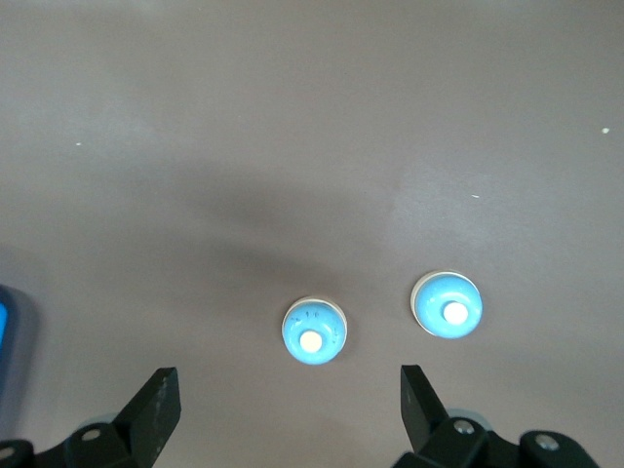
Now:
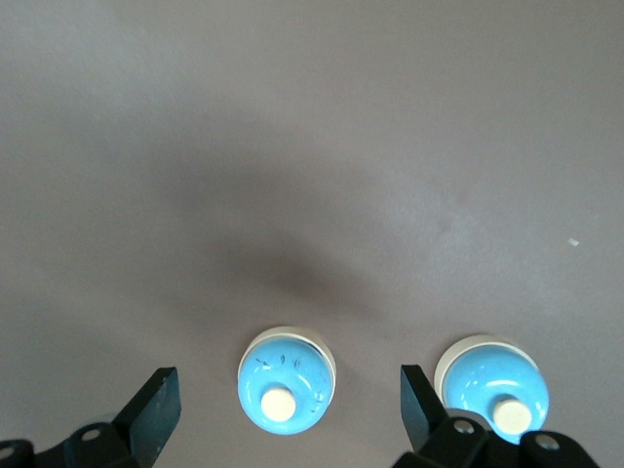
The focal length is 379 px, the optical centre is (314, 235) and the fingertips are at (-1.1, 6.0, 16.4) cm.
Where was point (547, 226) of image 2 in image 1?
[456, 190]
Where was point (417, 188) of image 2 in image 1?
[367, 187]
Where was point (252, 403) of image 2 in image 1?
[294, 345]
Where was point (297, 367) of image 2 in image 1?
[317, 317]
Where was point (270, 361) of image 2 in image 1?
[300, 316]
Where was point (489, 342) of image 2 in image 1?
[438, 273]
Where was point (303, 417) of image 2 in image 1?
[329, 347]
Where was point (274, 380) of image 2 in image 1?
[305, 328]
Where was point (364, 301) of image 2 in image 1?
[352, 268]
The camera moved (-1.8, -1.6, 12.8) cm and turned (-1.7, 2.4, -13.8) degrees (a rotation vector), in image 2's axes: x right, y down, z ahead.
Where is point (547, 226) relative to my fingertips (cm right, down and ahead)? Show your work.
In image 1: (456, 190)
Lens distortion: small
With the camera's turn undone = (456, 190) rotated by (1.7, -2.4, 13.8) degrees = (446, 212)
Shift in x = 446 - 547 = -101 px
Pixels from centre = 446 - 314 = 132 px
Depth = (focal length · move right - pixels from centre · move ahead) / shift = (379 · (-1.8) - 132 · 12.8) / (-101) = (-682.2 - 1689.6) / (-101) = -2371.8 / (-101) = 23.5 cm
Right of the camera ≈ 14.6 cm
Down from the camera ≈ -0.6 cm
Offset = (right, down, depth) - fingertips = (14.6, -0.6, 23.5) - (-1.1, 6.0, 16.4) = (15.7, -6.6, 7.1) cm
Between the fingers? no
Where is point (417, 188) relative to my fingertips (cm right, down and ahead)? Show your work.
In image 1: (367, 187)
Lens distortion: small
With the camera's turn undone = (367, 187) rotated by (1.7, -2.4, 13.8) degrees = (362, 188)
Shift in x = 362 - 417 = -55 px
Pixels from centre = 362 - 314 = 48 px
Depth = (focal length · move right - pixels from centre · move ahead) / shift = (379 · (-1.8) - 48 · 12.8) / (-55) = (-682.2 - 614.4) / (-55) = -1296.6 / (-55) = 23.6 cm
Right of the camera = (x - centre x) · depth / focal length = (417 - 314) · 23.6 / 379 = 6.4 cm
Down from the camera = (y - centre y) · depth / focal length = (188 - 235) · 23.6 / 379 = -2.9 cm
Offset = (right, down, depth) - fingertips = (6.4, -2.9, 23.6) - (-1.1, 6.0, 16.4) = (7.5, -8.9, 7.2) cm
Between the fingers? no
